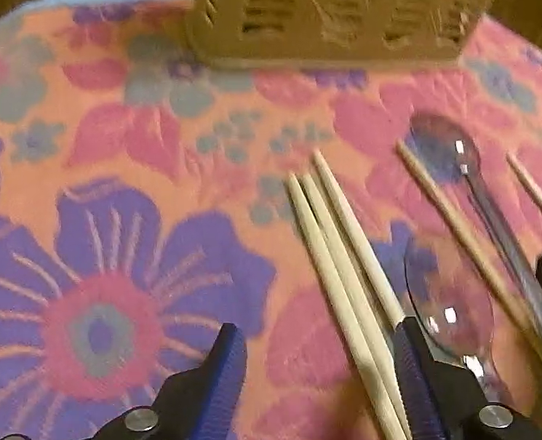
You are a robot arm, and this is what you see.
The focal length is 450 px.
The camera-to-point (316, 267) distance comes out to 159 millimetres.
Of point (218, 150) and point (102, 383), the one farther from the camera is point (218, 150).
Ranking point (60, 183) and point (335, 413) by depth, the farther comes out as point (60, 183).
